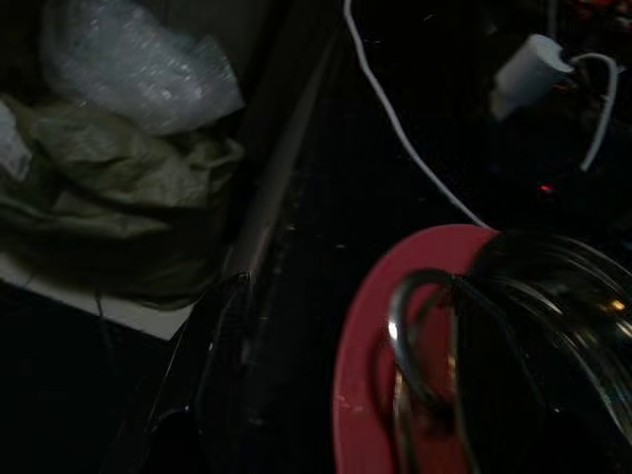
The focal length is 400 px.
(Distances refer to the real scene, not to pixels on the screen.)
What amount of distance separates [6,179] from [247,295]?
0.701 m

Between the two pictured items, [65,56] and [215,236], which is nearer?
[65,56]

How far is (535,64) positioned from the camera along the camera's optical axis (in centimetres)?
25.4

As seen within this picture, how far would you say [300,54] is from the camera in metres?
0.859

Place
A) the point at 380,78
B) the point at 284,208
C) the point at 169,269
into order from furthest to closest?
the point at 169,269 > the point at 380,78 > the point at 284,208

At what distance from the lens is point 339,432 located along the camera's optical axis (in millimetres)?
136

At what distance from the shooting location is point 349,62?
0.945ft

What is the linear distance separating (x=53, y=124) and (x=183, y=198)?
22.3 centimetres

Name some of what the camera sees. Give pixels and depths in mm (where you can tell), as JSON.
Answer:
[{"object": "plate", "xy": [361, 375], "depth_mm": 151}, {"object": "pot handle", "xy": [397, 331]}]

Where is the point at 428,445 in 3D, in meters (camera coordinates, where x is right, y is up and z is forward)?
(0.039, -0.079, 0.144)

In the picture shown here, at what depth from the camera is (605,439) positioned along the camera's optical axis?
61 mm

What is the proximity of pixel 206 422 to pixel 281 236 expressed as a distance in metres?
0.127

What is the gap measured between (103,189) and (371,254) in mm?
605

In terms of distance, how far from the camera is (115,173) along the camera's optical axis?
66.3cm

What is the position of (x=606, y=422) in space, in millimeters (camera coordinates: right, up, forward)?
(45, -31, 63)

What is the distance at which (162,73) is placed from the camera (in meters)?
0.725

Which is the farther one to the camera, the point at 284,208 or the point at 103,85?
the point at 103,85

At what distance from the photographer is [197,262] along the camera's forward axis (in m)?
0.875
